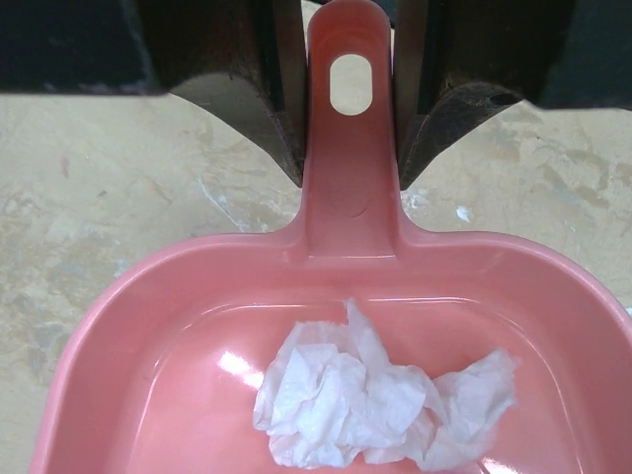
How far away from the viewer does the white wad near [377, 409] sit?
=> 11.6 centimetres
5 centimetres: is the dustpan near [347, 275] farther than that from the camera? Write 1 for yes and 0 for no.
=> 1
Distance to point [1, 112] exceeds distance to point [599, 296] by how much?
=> 21.4 centimetres
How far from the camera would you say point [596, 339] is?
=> 10.2 centimetres
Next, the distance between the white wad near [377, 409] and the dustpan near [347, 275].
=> 3.7 centimetres
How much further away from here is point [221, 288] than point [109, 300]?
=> 2.2 centimetres
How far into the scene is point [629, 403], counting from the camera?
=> 9.5 centimetres
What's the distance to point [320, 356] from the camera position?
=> 12.2 centimetres
